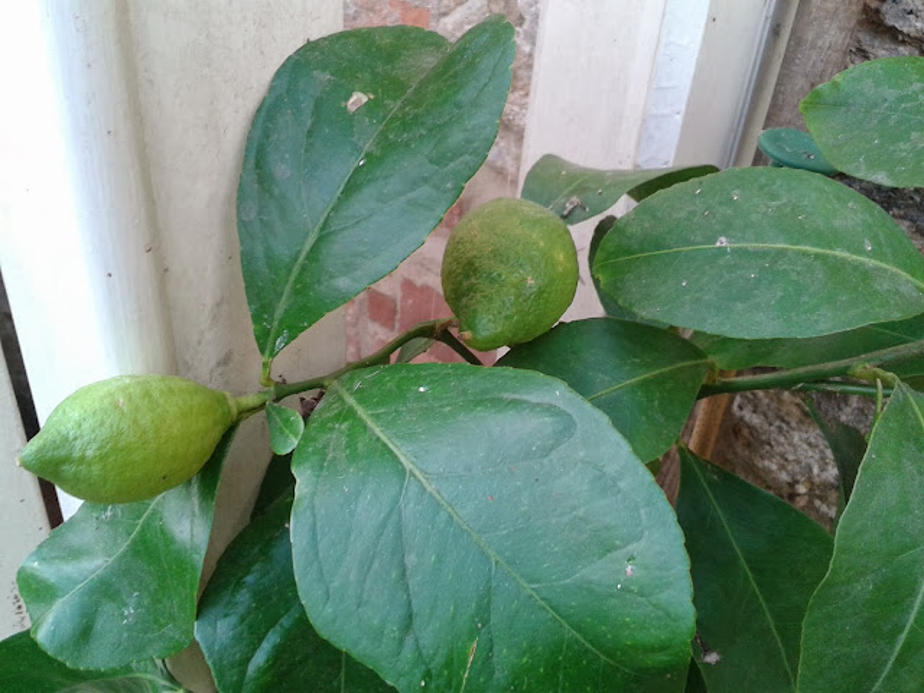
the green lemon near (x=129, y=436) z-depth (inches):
14.9
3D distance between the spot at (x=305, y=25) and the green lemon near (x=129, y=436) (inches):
7.0
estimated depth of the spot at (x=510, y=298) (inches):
17.4
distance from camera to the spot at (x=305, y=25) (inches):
17.8
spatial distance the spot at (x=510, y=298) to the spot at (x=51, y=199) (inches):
6.6
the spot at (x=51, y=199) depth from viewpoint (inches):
15.6
